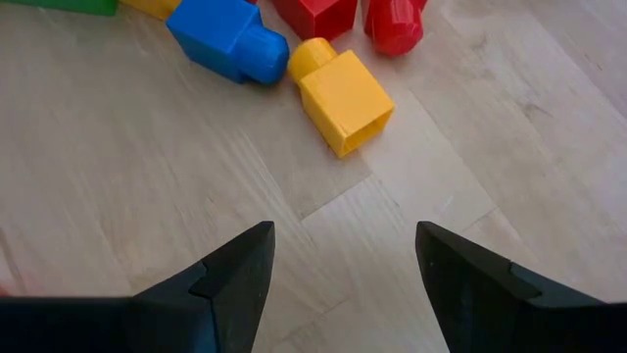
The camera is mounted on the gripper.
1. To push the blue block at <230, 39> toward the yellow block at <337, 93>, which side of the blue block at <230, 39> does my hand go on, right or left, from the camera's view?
left
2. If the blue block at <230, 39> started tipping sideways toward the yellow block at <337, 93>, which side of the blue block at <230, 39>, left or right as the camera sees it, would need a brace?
right
